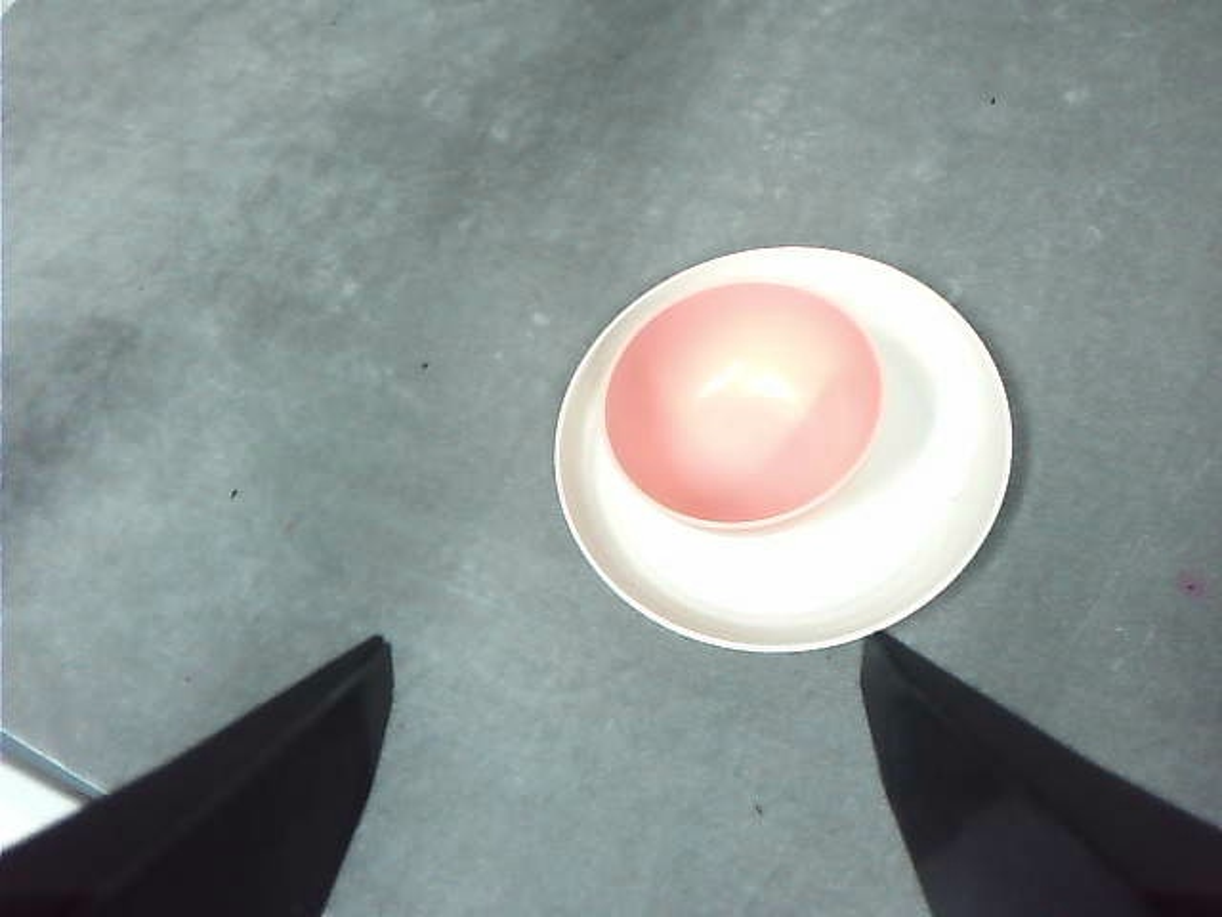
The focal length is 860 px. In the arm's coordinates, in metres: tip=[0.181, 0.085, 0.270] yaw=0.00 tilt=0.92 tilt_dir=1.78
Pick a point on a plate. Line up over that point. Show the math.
Plate: pixel (898, 553)
Going straight down, the gripper lands at: (797, 847)
Error right in the picture ≈ 0.055 m
Error up in the picture ≈ 0.114 m
Picture right, in the arm's axes = (cos(yaw), sin(yaw)) = (cos(0.00), sin(0.00)) = (1.000, 0.000)
Picture up, in the arm's axes = (-sin(yaw), cos(yaw)) = (0.000, 1.000)
Move = error right × picture right + error up × picture up = 0.055 × (1.000, 0.000) + 0.114 × (0.000, 1.000) = (0.055, 0.114) m
Goal = tip + move = (0.181, 0.085) + (0.055, 0.114) = (0.236, 0.199) m
Length of the move = √(0.055² + 0.114²) = 0.127 m
Lined up to begin with (within 0.02 m)? 0.127 ≥ 0.02, so no
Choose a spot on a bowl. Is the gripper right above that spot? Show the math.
Bowl: pixel (745, 404)
Going straight down, the gripper lands at: (797, 847)
Error right in the picture ≈ -0.005 m
Error up in the picture ≈ 0.199 m
Picture right, in the arm's axes = (cos(yaw), sin(yaw)) = (cos(0.00), sin(0.00)) = (1.000, 0.000)
Picture up, in the arm's axes = (-sin(yaw), cos(yaw)) = (0.000, 1.000)
Move = error right × picture right + error up × picture up = -0.005 × (1.000, 0.000) + 0.199 × (0.000, 1.000) = (-0.005, 0.199) m
Goal = tip + move = (0.181, 0.085) + (-0.005, 0.199) = (0.176, 0.284) m
Length of the move = √((-0.005)² + 0.199²) = 0.199 m
Lined up (within 0.02 m)? 0.199 ≥ 0.02, so no
